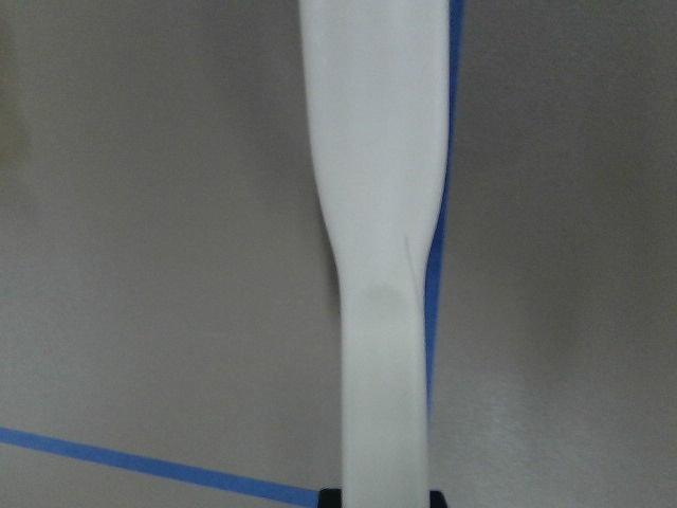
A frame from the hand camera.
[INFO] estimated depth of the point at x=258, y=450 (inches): 9.5
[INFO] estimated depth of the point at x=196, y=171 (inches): 8.4
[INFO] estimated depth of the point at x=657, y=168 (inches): 6.9
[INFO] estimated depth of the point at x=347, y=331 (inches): 4.9
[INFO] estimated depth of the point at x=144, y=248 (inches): 9.0
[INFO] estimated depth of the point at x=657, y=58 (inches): 6.5
